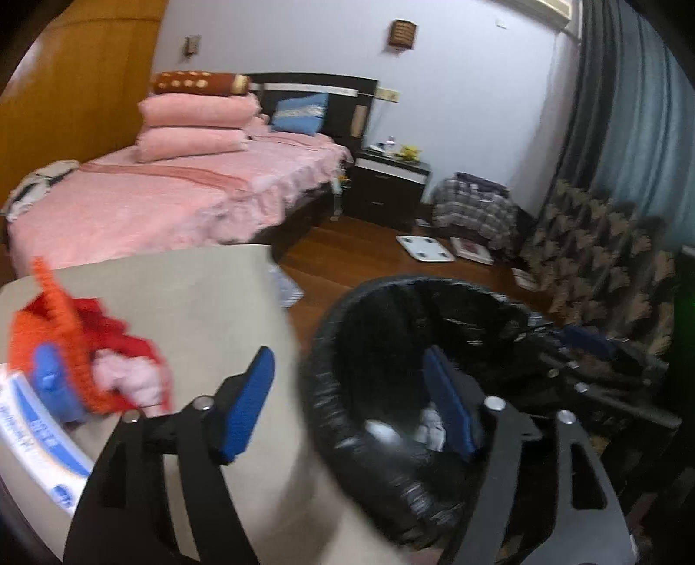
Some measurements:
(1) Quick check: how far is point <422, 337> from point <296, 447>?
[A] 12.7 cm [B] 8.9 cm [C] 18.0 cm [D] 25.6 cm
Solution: [D] 25.6 cm
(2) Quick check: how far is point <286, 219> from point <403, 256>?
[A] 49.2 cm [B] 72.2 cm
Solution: [B] 72.2 cm
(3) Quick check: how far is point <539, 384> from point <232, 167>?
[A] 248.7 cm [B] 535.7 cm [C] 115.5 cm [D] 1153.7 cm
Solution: [C] 115.5 cm
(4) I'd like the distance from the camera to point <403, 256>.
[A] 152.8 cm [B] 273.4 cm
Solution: [A] 152.8 cm
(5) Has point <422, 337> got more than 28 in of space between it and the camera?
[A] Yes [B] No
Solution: [B] No
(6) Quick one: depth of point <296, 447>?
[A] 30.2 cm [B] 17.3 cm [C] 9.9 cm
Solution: [B] 17.3 cm
